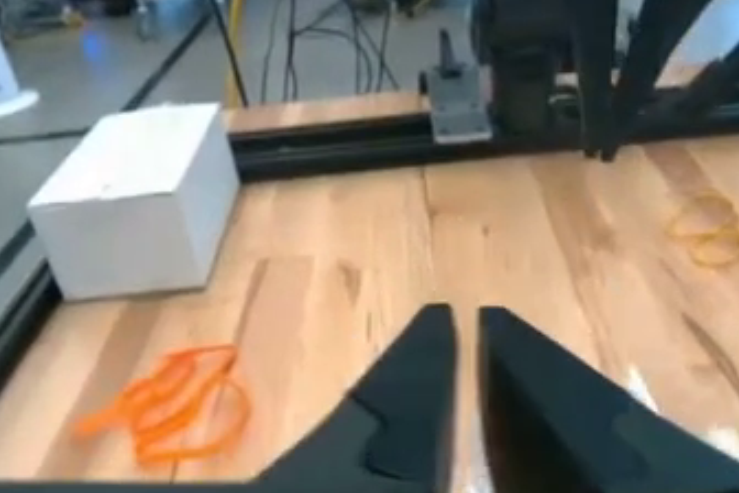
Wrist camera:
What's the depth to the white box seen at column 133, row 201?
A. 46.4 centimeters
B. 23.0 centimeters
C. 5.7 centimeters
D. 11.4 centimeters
A
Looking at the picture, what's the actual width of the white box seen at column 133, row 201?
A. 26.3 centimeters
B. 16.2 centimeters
B
